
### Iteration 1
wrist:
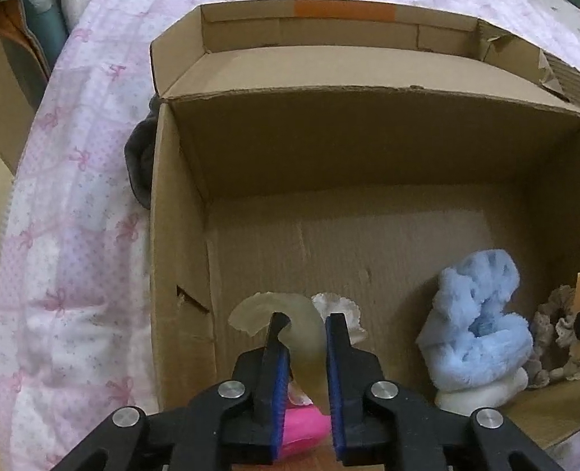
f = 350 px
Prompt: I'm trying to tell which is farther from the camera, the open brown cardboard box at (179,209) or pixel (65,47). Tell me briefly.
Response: Pixel (65,47) is deeper.


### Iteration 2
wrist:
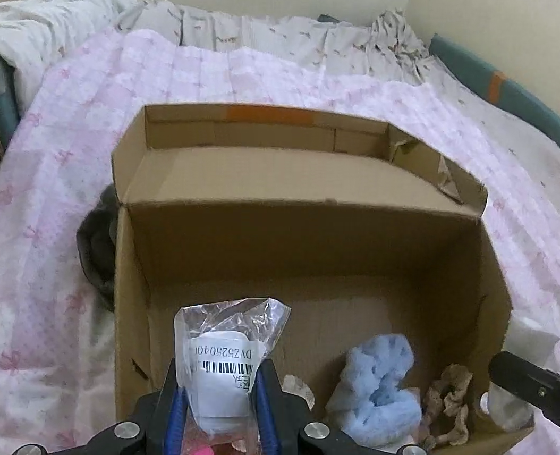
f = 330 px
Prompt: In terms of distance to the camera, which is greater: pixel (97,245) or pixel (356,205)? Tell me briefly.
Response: It would be pixel (97,245).

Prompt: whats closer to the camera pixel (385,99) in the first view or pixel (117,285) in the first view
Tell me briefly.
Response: It's pixel (385,99) in the first view.

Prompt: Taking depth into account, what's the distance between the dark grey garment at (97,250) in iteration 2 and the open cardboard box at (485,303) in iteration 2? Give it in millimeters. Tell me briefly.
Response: Approximately 338 mm.

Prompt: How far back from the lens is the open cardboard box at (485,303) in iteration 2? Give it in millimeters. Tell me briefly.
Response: I'd estimate 237 mm.

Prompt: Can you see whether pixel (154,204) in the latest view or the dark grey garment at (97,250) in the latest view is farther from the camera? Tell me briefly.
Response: The dark grey garment at (97,250) in the latest view is the more distant one.

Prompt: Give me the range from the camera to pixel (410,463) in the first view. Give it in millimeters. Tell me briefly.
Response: Pixel (410,463) in the first view sits about 51 mm away.

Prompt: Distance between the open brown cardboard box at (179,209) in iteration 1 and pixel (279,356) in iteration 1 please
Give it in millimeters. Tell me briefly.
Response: I get 98 mm.

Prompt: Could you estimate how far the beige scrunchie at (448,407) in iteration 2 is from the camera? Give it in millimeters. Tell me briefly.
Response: That's 224 mm.

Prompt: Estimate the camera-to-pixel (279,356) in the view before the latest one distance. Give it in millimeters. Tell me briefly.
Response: Somewhere near 88 mm.

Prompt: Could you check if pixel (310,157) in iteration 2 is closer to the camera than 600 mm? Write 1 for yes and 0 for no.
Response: 1

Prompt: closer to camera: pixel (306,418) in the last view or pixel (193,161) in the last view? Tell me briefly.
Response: It looks like pixel (306,418) in the last view is nearer.

